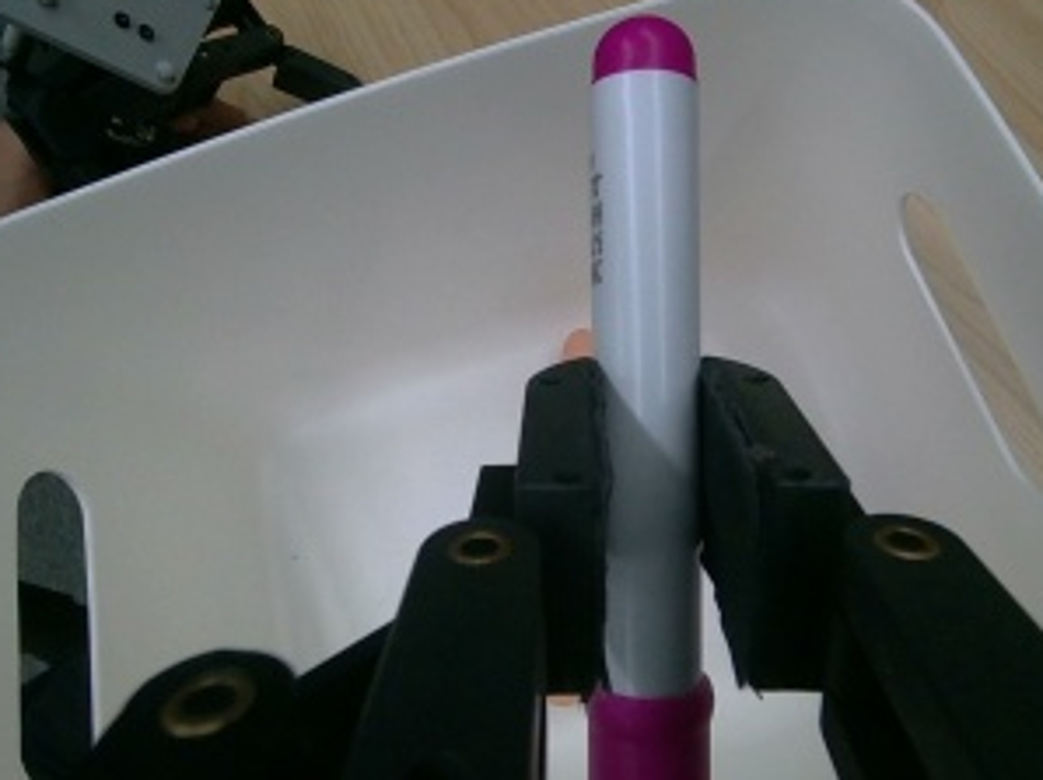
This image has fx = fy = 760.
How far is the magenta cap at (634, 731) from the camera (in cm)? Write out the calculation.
Actual size ≈ 1.5 cm
Opposite edges: (589, 731), (708, 731)
Apparent size = 708 - 589 = 119 px
Depth = focal length · actual size / apparent size = 760 · 1.5 / 119 = 9.6 cm
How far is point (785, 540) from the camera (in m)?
0.073
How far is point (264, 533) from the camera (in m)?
0.287
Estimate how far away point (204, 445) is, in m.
0.277
